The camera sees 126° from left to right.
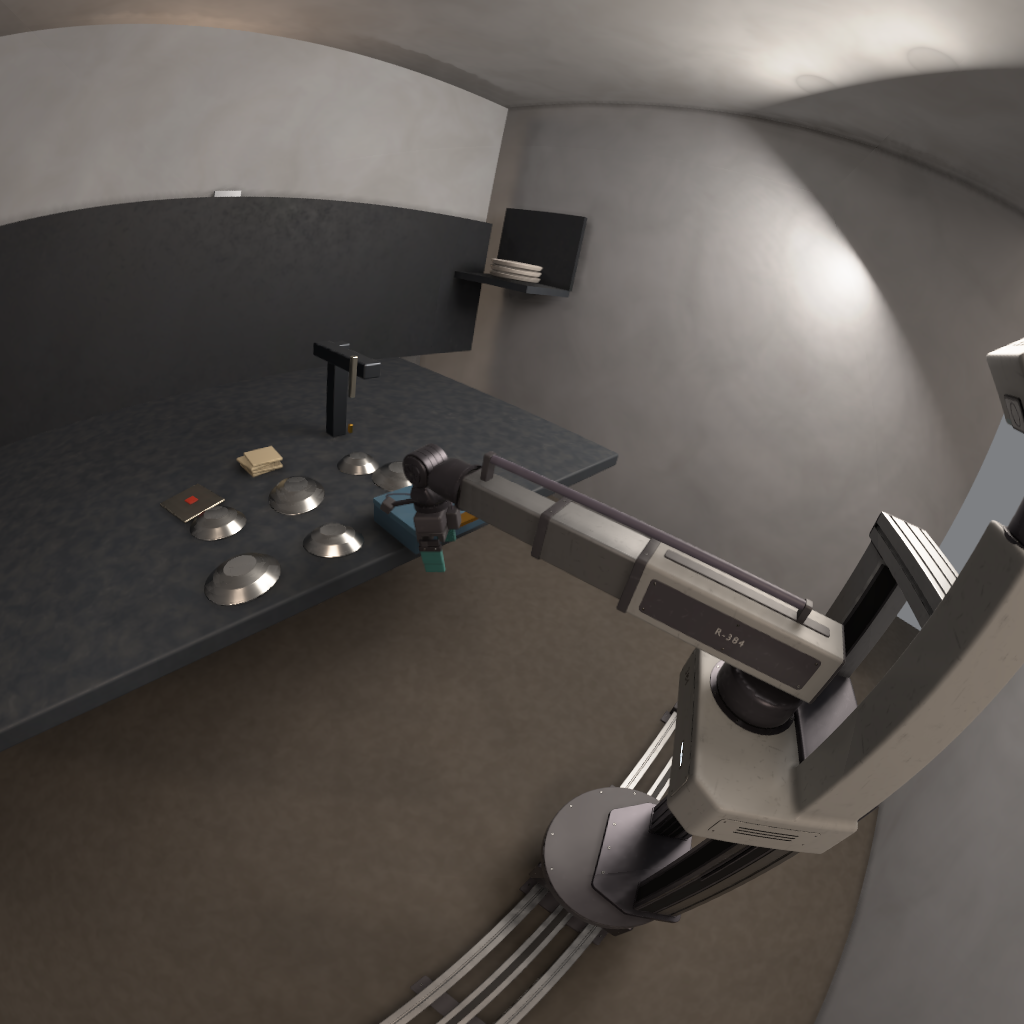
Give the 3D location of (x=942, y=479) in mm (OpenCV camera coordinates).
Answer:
(2012, -152, 1517)

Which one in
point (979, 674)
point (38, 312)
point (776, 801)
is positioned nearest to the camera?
point (979, 674)

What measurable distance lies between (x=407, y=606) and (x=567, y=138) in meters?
2.785

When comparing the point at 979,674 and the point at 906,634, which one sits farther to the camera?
the point at 906,634

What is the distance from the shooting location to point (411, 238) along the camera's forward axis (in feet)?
7.046

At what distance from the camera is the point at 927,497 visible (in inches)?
62.63

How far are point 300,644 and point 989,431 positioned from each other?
316.8cm

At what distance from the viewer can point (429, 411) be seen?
67.22 inches

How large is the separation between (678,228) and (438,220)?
129.2cm

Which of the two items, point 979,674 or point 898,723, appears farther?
point 898,723

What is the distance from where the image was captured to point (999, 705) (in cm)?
87.8

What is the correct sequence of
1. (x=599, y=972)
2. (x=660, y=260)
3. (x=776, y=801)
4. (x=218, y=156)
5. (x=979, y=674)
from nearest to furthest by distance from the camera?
(x=979, y=674) < (x=776, y=801) < (x=599, y=972) < (x=218, y=156) < (x=660, y=260)

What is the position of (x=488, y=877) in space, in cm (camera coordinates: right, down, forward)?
(-6.9, 107.4, 107.5)

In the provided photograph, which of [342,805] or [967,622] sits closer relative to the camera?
[967,622]

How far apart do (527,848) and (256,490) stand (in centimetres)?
130.0

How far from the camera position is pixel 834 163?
1361mm

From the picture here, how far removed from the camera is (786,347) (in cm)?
187.7

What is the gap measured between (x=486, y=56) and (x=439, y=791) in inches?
124.22

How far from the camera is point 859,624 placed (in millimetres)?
605

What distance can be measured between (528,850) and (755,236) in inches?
106.30

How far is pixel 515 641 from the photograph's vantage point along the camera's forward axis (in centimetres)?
194.8

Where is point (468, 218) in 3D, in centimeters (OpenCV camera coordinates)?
(-26.1, -175.9, 240.6)

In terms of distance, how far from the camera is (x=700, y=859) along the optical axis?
0.692 m
